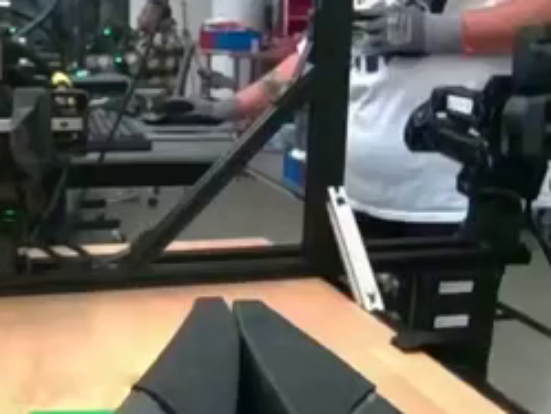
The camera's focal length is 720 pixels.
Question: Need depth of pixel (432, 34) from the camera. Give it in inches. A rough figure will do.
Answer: 43

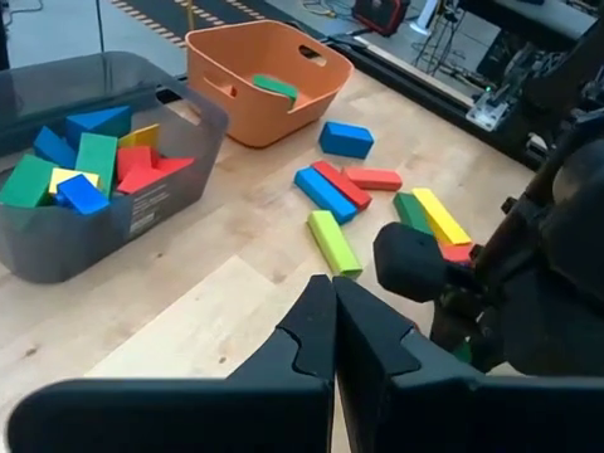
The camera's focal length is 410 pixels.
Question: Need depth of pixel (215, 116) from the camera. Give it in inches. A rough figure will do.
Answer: 14

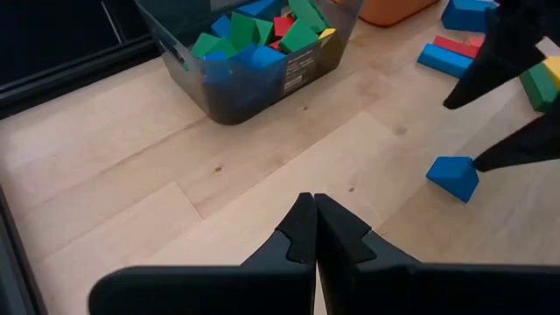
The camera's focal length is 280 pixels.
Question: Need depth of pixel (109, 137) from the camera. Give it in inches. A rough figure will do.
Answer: 11

